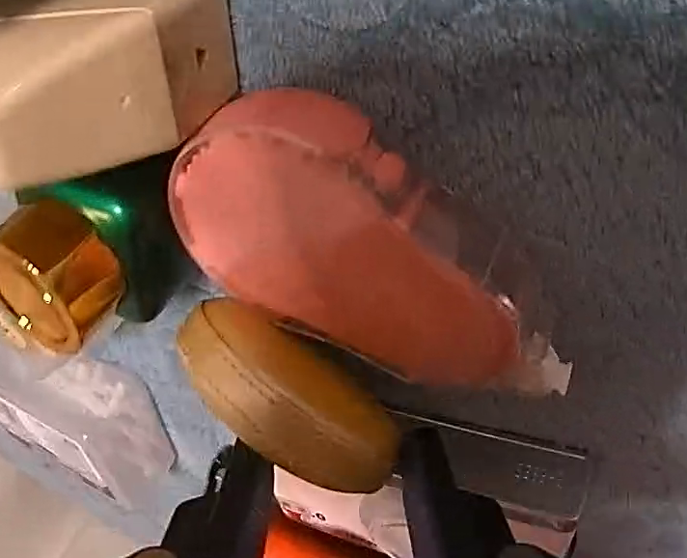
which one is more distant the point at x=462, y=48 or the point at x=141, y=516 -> The point at x=141, y=516
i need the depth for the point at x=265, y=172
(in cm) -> Approx. 10.2cm
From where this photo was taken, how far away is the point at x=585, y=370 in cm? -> Approx. 11.7cm
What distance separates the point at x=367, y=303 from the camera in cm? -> Approx. 11.1cm
